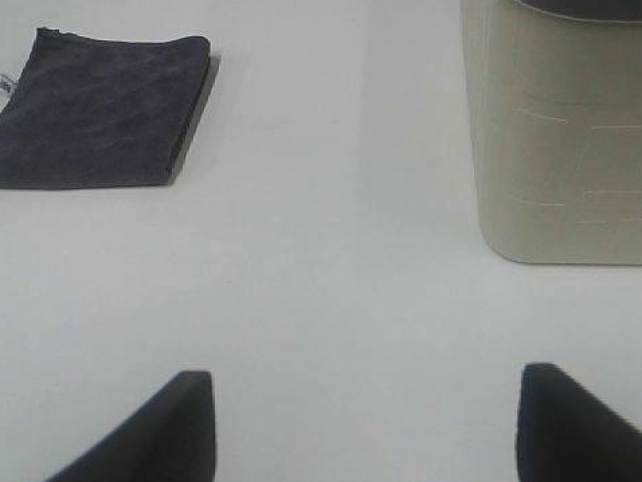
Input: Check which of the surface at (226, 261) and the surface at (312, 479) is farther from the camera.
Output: the surface at (226, 261)
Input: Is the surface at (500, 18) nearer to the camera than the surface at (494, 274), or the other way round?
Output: the surface at (500, 18)
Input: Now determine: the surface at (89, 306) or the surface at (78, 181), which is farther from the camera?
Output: the surface at (78, 181)
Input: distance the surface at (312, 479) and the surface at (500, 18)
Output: approx. 25.5 centimeters
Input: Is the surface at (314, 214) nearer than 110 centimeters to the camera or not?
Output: yep
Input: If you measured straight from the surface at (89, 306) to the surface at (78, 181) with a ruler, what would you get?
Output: approx. 11.3 centimeters
